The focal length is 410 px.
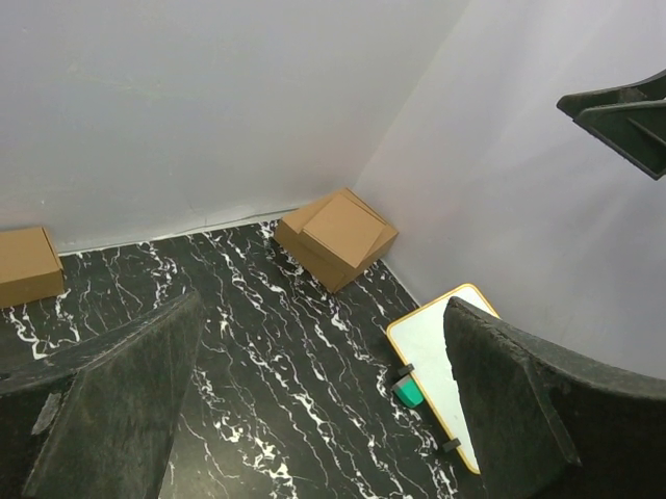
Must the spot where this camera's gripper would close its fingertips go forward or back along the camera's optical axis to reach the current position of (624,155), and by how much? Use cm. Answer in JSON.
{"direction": "forward", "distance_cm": 19.3}

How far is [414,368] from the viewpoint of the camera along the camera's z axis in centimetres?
77.1

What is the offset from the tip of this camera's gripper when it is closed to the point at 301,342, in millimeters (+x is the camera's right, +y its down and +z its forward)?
(-42, 145, 593)

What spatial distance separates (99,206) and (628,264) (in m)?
0.892

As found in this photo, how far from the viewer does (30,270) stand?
56.5cm

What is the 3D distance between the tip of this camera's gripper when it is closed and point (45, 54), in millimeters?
524

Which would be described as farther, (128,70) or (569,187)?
(569,187)

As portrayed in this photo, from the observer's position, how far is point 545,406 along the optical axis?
3.12 inches

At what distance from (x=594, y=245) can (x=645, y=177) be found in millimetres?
135

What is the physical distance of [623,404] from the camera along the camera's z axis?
0.058 meters

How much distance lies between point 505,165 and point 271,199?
1.643ft

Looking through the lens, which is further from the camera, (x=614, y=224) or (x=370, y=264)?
(x=370, y=264)

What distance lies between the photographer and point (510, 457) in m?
0.094

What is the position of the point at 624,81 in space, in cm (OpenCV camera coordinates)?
(47.9, -27.3, 64.5)

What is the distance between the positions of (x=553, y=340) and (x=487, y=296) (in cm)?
15.1

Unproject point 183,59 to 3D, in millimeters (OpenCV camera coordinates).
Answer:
(-203, -275, 578)

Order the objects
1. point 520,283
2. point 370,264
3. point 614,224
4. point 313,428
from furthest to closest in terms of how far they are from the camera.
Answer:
point 370,264
point 520,283
point 614,224
point 313,428

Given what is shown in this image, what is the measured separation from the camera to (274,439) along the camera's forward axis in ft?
1.977

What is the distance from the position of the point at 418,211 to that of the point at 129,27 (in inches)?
27.00

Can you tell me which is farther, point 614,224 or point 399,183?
point 399,183

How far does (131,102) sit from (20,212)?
0.232 m

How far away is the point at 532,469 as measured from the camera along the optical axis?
8.5 centimetres

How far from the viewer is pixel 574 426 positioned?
0.070 m

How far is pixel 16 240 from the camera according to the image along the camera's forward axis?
58.6 cm

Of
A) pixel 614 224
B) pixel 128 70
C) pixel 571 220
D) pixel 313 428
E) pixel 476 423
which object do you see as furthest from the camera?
pixel 571 220

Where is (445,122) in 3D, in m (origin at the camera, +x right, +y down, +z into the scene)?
(0.262, -0.283, 0.885)

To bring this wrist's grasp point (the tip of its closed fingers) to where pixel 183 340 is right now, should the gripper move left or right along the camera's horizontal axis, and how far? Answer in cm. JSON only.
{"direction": "left", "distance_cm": 4.4}
